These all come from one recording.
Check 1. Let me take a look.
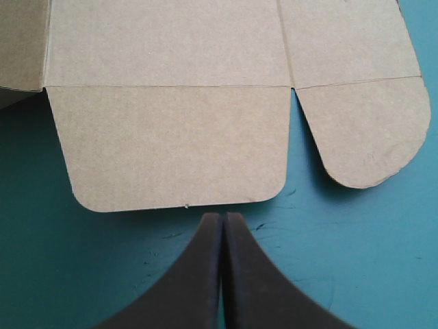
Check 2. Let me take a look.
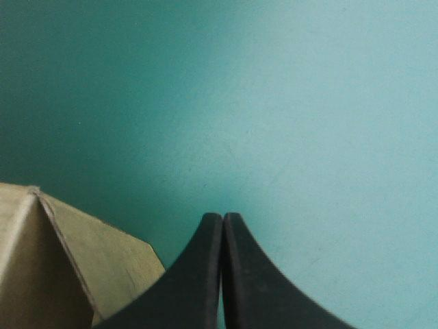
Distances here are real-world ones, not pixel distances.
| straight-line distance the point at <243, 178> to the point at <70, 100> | 16 cm |
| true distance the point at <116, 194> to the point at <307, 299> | 24 cm |
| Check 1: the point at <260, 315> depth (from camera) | 6 cm |
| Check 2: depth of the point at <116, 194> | 28 cm |
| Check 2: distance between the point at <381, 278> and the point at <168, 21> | 28 cm |
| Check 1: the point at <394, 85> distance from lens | 26 cm |
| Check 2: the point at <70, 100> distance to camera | 29 cm |
